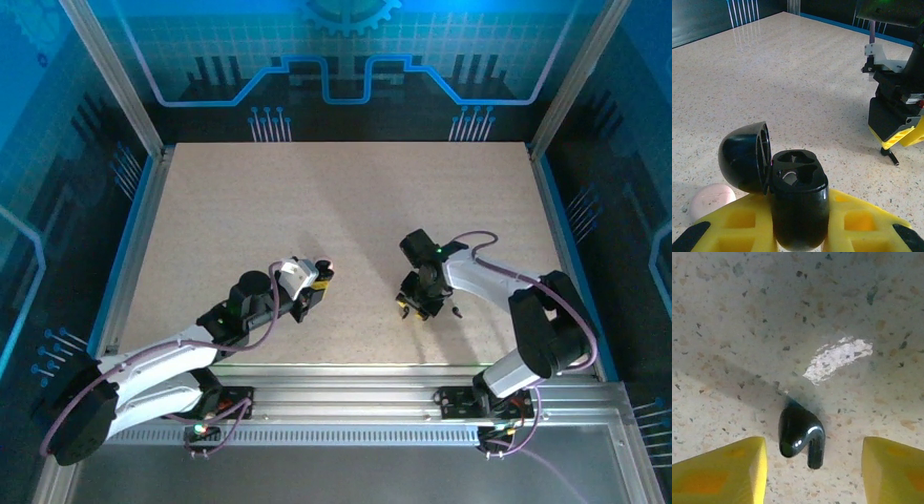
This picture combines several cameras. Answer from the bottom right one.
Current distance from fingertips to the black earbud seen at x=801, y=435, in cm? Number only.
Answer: 0.7
